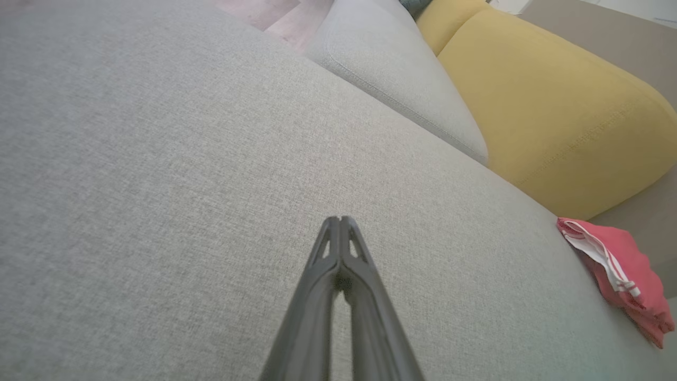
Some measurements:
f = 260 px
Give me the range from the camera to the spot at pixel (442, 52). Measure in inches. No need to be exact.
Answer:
56 in from the camera.
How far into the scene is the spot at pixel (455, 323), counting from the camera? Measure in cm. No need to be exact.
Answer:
20 cm or so.
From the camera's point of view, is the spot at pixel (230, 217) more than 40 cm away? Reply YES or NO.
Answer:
NO
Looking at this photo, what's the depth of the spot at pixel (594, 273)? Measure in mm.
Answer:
It's roughly 399 mm from the lens.
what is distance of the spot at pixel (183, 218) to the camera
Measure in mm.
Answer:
Depth: 149 mm.
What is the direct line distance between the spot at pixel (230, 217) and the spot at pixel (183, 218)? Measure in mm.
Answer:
That's roughly 26 mm.
